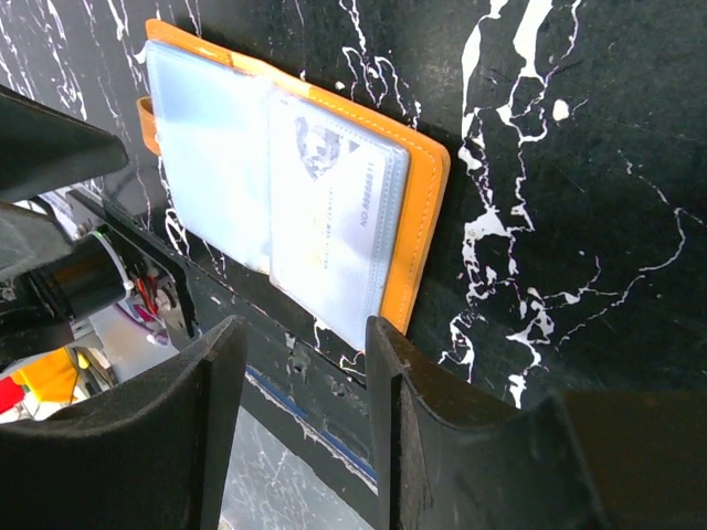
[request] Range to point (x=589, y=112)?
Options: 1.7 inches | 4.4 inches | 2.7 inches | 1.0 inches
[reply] 4.4 inches
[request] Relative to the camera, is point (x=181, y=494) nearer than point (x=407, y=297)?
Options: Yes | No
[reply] Yes
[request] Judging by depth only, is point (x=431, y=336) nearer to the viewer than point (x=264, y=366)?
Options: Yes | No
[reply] Yes
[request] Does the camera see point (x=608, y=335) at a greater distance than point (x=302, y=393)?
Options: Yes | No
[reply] No
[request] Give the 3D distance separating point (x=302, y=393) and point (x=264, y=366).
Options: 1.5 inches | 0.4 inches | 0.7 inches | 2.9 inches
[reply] 1.5 inches
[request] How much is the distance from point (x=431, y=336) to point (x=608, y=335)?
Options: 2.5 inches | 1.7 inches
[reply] 2.5 inches
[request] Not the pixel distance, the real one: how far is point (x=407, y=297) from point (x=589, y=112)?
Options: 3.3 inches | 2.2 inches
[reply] 3.3 inches
